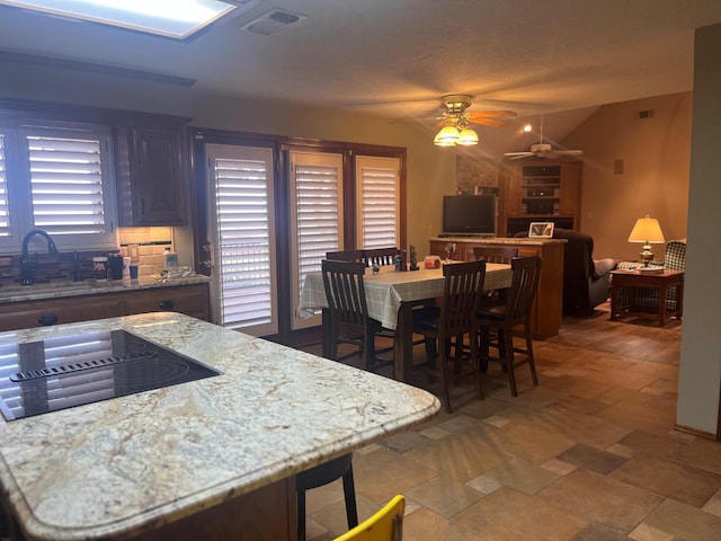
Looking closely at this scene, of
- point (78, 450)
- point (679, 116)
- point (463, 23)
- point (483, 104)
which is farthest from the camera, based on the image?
point (679, 116)

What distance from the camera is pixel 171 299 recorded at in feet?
12.8

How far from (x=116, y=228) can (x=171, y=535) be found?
140 inches

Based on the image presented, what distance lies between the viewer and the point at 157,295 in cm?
382

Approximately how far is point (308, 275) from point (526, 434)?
203cm

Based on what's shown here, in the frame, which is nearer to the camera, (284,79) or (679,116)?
(284,79)

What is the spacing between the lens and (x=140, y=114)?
13.1 feet

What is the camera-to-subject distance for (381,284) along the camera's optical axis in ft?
12.2

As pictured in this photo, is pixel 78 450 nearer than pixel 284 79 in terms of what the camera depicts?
Yes

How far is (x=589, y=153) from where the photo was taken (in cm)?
1009

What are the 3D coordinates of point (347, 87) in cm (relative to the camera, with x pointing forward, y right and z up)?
(447, -11, 152)

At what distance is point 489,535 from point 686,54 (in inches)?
133

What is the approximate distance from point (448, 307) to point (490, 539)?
1.66m

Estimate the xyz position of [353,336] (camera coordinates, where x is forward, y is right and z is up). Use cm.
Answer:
(407, -6, -50)

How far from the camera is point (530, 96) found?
16.3 feet

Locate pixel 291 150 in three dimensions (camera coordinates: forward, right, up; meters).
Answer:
(5.26, -0.68, 1.17)

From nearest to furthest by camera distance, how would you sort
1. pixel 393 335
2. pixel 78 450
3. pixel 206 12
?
pixel 78 450
pixel 206 12
pixel 393 335

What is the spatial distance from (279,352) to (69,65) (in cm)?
306

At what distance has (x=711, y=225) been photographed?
3.07 m

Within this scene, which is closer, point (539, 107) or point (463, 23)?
point (463, 23)

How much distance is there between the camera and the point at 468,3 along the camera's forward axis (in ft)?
8.80

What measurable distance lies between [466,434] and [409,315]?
89 centimetres

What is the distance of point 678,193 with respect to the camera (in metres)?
9.19
